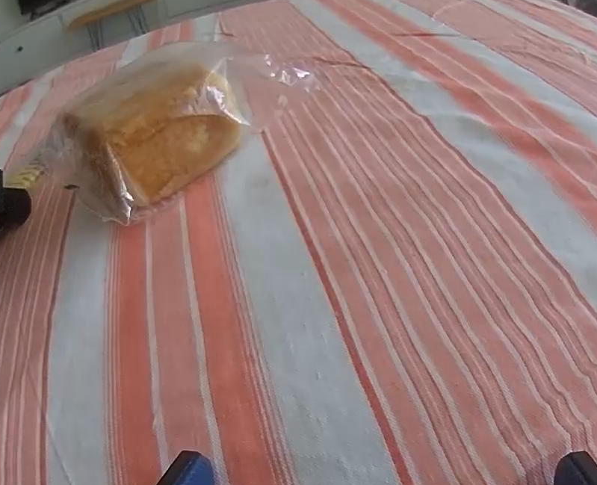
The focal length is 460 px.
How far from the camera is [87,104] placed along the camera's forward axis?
207mm

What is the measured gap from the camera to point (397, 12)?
16.19 inches

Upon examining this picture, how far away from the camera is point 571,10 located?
43.2 centimetres

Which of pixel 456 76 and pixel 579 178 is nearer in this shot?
pixel 579 178

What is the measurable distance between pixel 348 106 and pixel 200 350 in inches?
6.67

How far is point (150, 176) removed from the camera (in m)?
0.203

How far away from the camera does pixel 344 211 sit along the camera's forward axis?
186mm

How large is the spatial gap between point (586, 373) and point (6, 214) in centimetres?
27.8

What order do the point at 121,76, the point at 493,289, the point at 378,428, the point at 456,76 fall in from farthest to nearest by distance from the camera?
1. the point at 456,76
2. the point at 121,76
3. the point at 493,289
4. the point at 378,428

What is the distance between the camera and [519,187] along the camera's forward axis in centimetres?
18.4

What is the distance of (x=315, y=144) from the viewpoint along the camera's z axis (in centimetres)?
22.9

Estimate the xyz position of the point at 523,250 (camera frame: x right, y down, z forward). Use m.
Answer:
(0.082, 0.001, 0.156)

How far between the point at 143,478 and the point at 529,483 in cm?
10.8

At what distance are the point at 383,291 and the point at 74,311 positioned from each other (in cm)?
12.2

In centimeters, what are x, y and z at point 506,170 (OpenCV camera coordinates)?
(9.3, -3.6, 19.4)

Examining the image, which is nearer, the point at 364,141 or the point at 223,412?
the point at 223,412

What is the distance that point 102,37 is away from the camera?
232.1 centimetres

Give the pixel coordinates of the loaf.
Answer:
(158,134)
